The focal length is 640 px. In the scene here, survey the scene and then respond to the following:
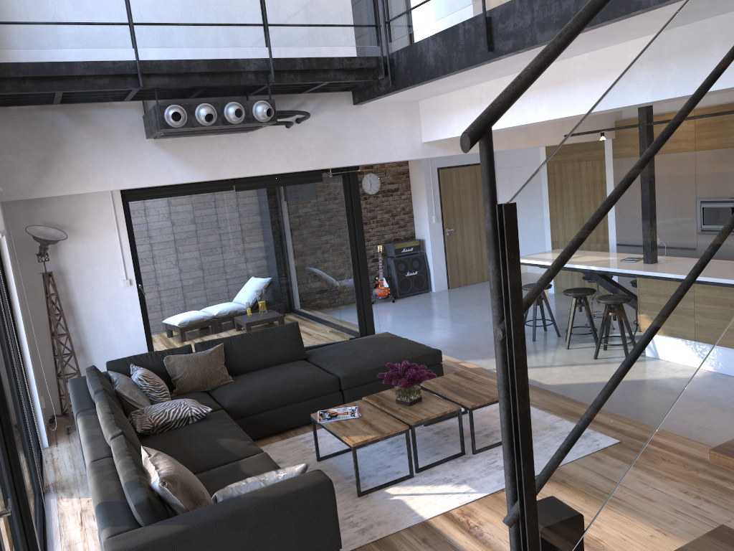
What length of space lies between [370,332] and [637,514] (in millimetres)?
4445

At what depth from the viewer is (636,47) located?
14.7ft

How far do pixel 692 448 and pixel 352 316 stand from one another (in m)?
4.19

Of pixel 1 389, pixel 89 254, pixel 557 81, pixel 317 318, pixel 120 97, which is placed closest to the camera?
pixel 1 389

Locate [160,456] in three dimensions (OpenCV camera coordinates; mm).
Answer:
(-1007, 836, 3104)

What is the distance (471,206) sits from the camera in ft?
37.0

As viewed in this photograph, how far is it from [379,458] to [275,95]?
3.69m

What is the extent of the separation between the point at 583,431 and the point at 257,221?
6.23m

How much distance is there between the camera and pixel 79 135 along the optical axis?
5451 millimetres

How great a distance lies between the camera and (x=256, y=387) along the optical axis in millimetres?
5041

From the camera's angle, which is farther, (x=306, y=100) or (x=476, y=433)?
(x=306, y=100)

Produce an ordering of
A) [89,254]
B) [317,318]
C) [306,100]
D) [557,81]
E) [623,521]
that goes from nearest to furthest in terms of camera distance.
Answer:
[623,521], [557,81], [89,254], [306,100], [317,318]

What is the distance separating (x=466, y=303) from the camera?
991 centimetres

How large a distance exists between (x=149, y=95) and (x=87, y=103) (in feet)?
1.69

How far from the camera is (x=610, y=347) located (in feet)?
4.08

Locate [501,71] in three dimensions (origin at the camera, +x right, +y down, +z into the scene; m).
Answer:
(1.13, -1.80, 5.35)

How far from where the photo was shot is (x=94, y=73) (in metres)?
4.80

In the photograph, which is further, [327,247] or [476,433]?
[327,247]

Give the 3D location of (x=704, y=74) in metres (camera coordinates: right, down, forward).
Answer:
(0.69, -0.43, 1.29)

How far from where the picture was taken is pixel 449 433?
4.68m

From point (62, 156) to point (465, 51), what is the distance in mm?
3463

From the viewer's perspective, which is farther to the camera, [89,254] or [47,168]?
[89,254]

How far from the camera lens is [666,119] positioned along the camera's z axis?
1.25 metres
